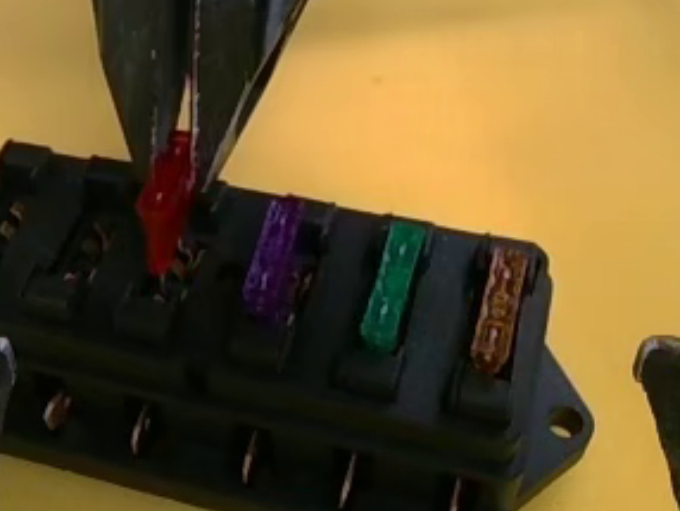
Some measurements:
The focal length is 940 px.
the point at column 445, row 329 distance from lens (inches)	5.7
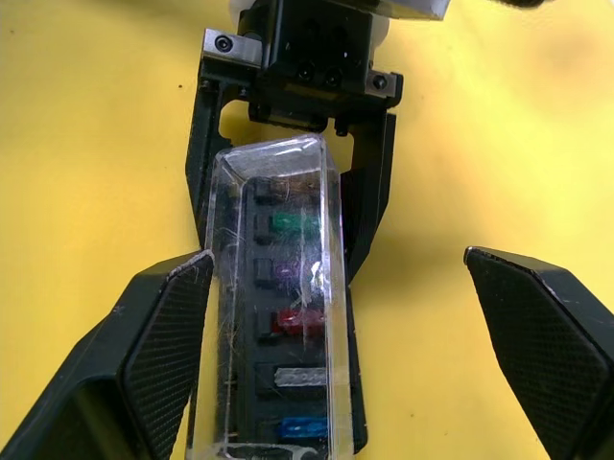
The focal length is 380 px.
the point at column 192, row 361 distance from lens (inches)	3.4
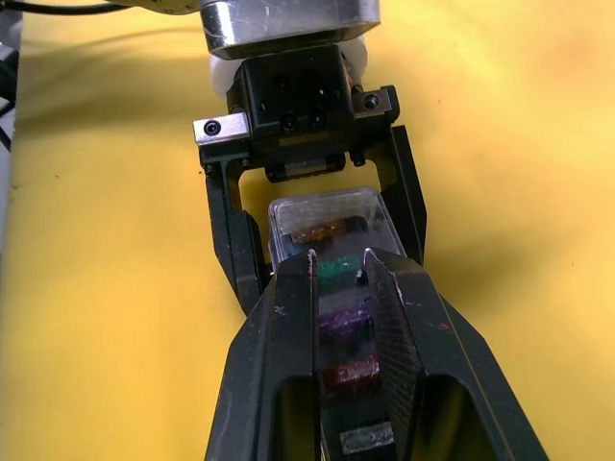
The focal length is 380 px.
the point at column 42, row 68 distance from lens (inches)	9.1
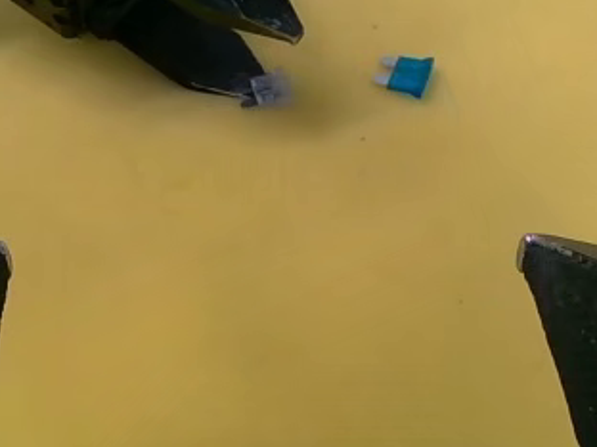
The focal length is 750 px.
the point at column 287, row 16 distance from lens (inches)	9.4
